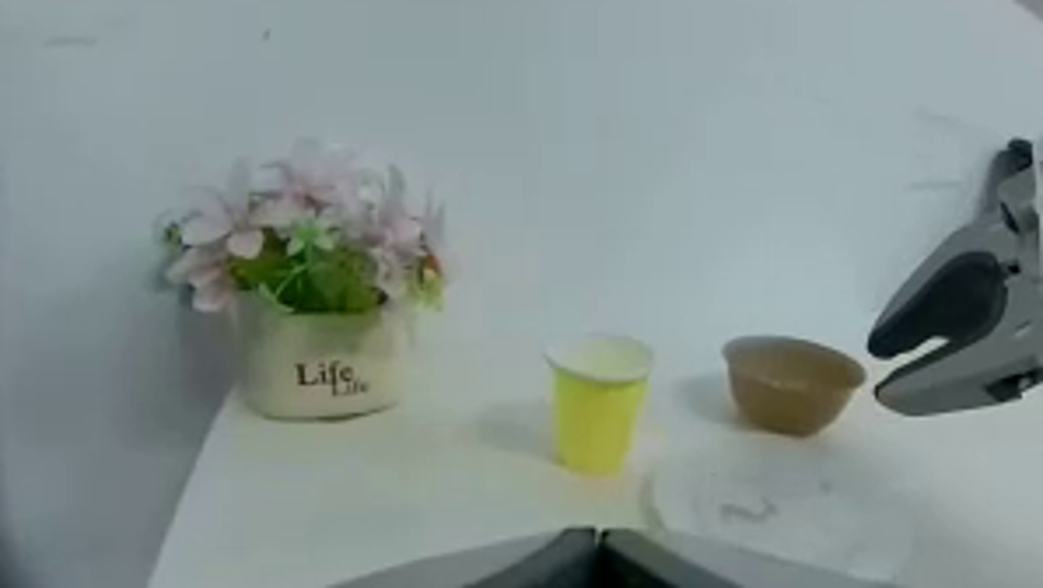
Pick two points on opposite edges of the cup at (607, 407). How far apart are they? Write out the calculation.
Real size ≈ 5.9 cm
Endpoints: (551, 407), (645, 407)
Size in pixels = 645 − 551 = 94 px
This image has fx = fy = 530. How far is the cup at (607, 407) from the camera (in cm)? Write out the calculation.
Distance = focal length × real size ÷ size in pixels = 530 × 5.9 ÷ 94 = 33.3 cm
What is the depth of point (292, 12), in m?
0.378
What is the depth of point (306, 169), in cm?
34.4
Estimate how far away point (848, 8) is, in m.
0.614
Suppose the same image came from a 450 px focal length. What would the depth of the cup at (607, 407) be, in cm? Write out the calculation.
Distance = focal length × real size ÷ size in pixels = 450 × 5.9 ÷ 94 = 28.2 cm
